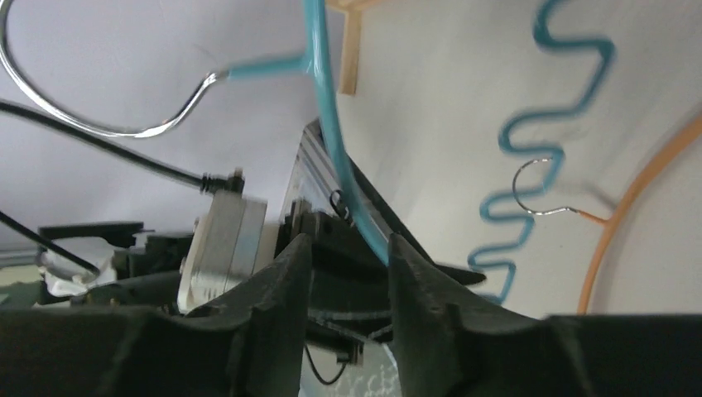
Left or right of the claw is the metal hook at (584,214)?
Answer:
right
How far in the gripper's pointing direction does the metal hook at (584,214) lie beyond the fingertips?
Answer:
90 mm
